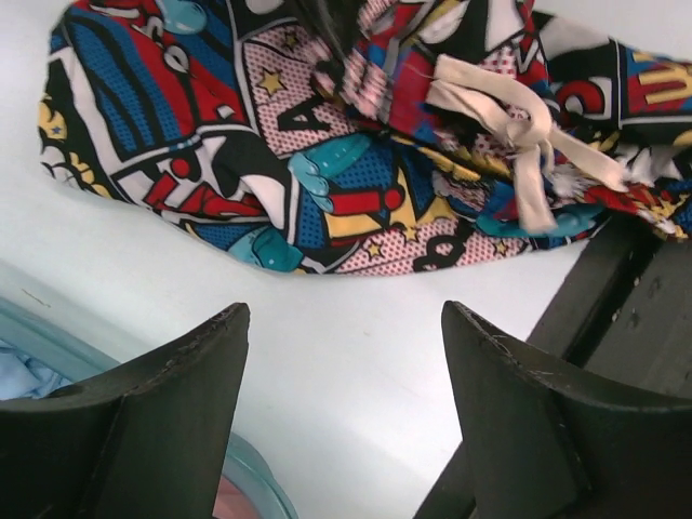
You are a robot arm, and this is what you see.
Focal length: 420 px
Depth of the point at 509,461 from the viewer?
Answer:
8.9 centimetres
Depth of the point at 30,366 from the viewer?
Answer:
26.9 centimetres
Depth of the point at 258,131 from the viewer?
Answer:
27.0 centimetres
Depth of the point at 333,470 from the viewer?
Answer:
29.7 centimetres
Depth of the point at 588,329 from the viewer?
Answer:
30.0 centimetres
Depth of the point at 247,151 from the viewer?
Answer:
25.1 centimetres
